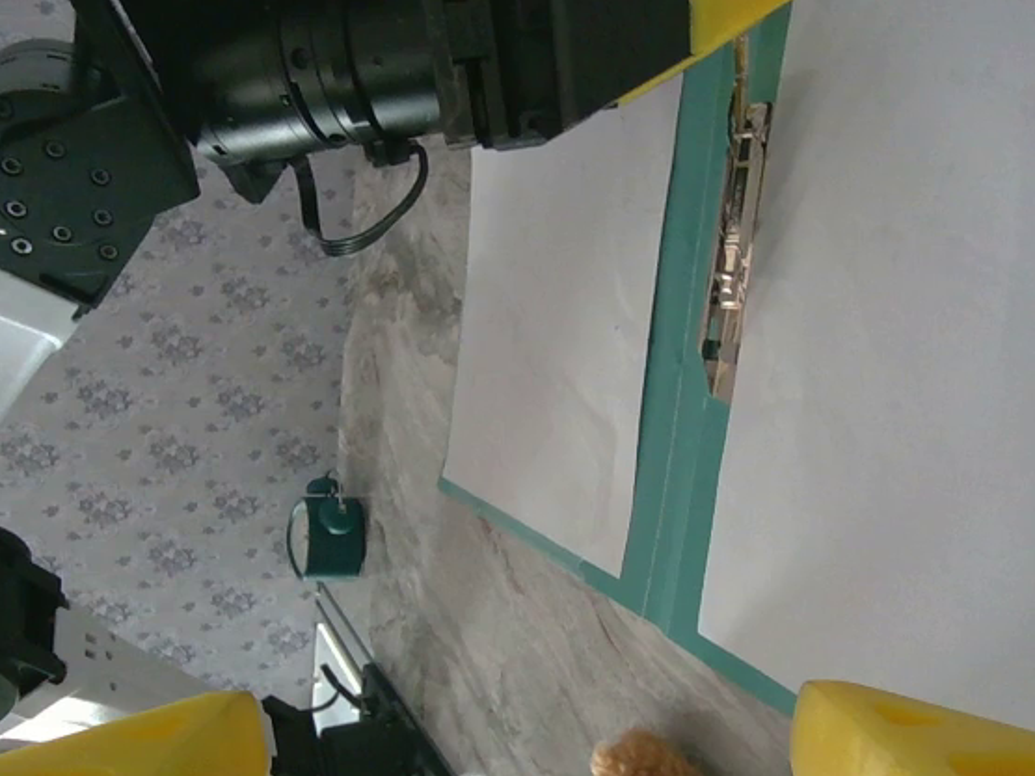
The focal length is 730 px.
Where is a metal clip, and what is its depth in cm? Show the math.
Pixel: (747, 118)
Edges: (716, 396), (749, 106)
Apparent size = √((749 − 716)² + (396 − 106)²) = 292 px
True size ≈ 11.2 cm
Depth = focal length × true size ÷ apparent size = 730 × 11.2 ÷ 292 = 28.0 cm
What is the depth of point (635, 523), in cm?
34.2
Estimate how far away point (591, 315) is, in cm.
37.4
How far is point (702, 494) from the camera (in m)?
0.30
